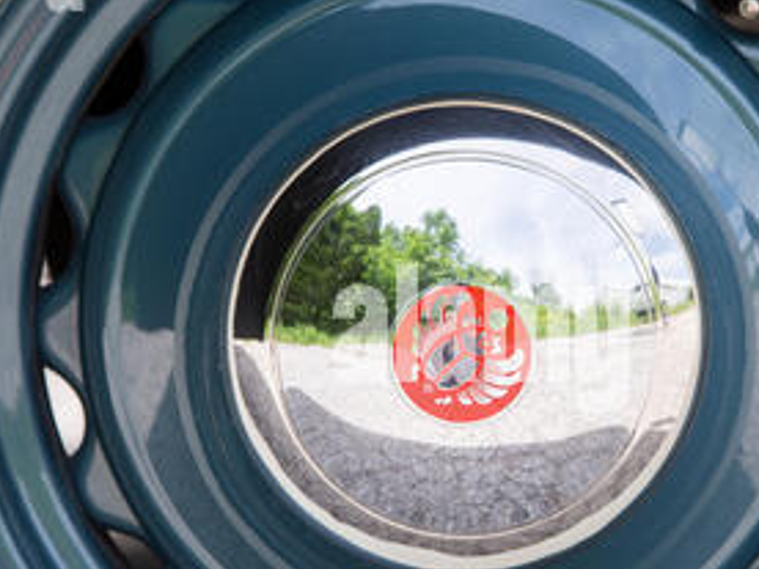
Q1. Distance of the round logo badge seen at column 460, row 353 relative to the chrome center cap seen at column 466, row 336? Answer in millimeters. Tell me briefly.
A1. Roughly 7 mm in a straight line.

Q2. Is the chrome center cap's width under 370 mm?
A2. yes

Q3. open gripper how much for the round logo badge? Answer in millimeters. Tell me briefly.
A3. I'd estimate 55 mm.

